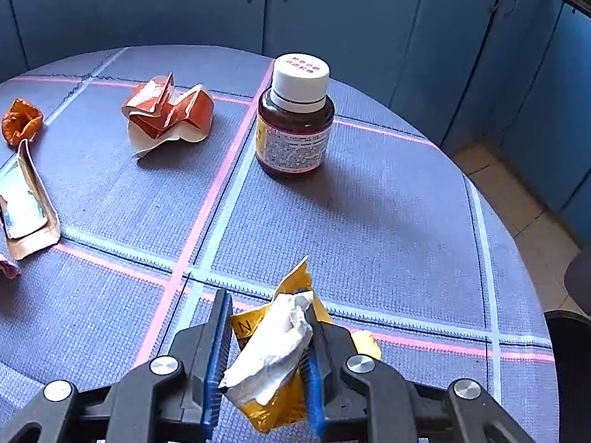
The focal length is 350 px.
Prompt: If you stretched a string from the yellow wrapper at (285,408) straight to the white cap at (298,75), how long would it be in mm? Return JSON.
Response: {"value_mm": 148}

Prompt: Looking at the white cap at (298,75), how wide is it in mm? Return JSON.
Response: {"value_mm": 29}

